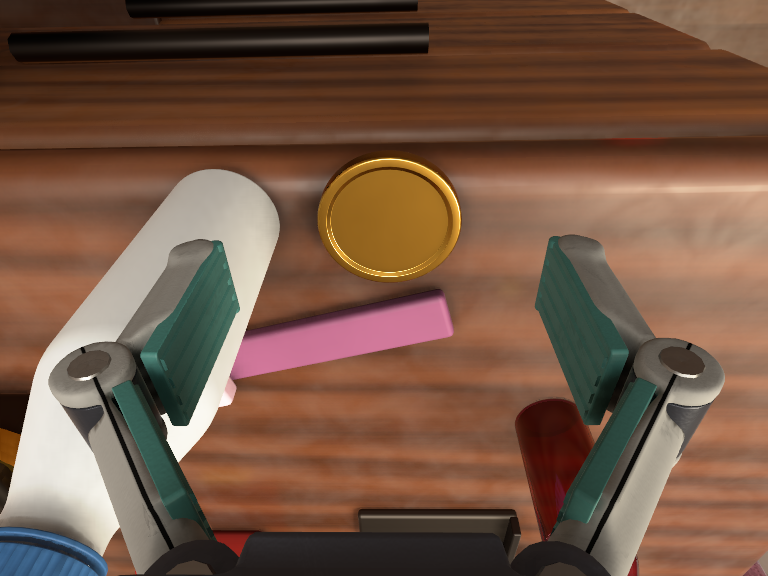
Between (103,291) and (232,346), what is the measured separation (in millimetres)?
49

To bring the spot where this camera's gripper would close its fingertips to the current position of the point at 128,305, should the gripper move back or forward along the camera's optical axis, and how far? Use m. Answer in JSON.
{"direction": "forward", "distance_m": 0.027}

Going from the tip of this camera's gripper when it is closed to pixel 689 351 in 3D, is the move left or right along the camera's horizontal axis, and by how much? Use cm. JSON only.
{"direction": "right", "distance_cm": 5.8}

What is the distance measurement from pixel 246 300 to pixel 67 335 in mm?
68

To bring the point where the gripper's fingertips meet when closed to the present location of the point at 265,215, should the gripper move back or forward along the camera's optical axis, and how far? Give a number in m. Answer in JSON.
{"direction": "forward", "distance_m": 0.111}

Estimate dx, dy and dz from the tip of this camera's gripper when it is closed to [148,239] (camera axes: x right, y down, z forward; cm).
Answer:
(-9.6, -1.7, 6.1)

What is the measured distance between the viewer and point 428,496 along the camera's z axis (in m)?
0.449

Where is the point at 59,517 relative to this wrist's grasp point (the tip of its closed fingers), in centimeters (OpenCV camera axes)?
(-8.3, 6.1, -1.2)

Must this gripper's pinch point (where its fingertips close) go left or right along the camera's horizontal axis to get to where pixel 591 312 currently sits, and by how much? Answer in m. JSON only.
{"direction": "right", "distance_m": 0.045}

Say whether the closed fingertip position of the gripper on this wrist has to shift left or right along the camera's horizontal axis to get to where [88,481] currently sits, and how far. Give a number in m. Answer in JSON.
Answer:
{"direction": "left", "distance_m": 0.080}

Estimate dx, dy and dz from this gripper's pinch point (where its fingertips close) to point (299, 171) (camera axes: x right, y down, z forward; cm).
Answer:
(-4.6, -6.0, 12.4)

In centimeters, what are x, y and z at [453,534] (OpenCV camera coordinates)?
(0.9, 3.0, 6.0)

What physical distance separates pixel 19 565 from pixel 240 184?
17.7 cm

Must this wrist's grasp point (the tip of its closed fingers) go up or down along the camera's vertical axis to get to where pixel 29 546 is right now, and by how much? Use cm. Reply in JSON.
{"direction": "down", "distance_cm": 6.3}

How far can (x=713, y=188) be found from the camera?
0.844ft

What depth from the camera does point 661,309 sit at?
30.8 centimetres

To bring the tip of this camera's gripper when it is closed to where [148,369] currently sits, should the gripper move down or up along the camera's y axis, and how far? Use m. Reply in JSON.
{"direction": "down", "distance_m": 0.019}

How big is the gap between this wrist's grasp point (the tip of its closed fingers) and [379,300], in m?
0.171

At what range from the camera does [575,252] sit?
0.122 meters

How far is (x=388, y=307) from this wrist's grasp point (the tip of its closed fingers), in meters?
0.162
